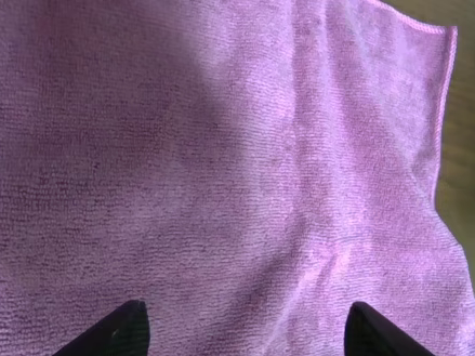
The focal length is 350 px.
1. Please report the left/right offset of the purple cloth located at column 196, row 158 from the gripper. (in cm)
Left 2.3 centimetres.
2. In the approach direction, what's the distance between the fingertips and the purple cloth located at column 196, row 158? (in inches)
3.6 inches.
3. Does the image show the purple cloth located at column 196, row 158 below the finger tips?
No.
